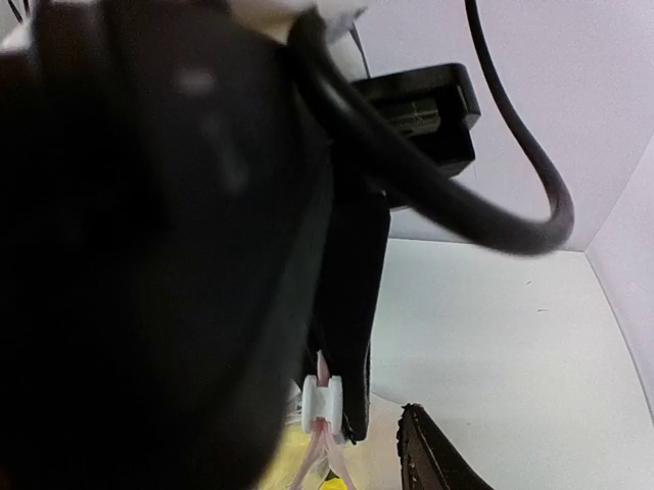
### Looking at this photo, is pixel [408, 15] farther from the camera than pixel [401, 274]? True or false?
false

### Check whether the distance from the camera to pixel [412, 50] exceeds 9 inches. True or false?
true

### please estimate depth for pixel [549, 23]
Roughly is fine.
14 inches

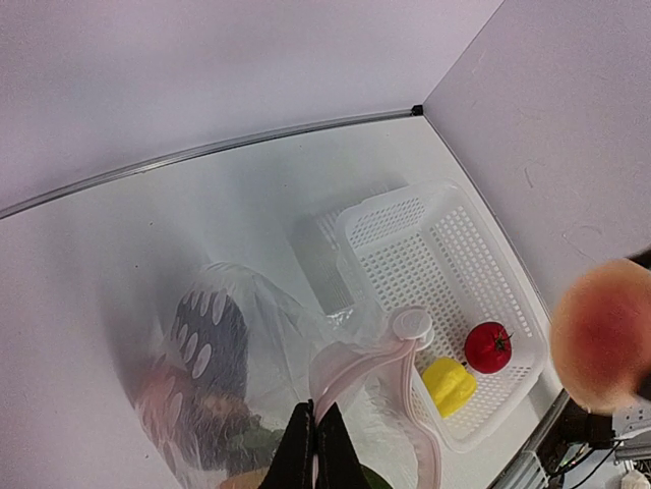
### Looking at this photo, is pixel [452, 254] farther from the camera than pixel [98, 108]? True or false?
true

### Check whether the distance from the camera to pixel [553, 205] exceeds 20 inches. True or false?
true

### please estimate depth for pixel [521, 71]
Roughly is fine.
22 inches

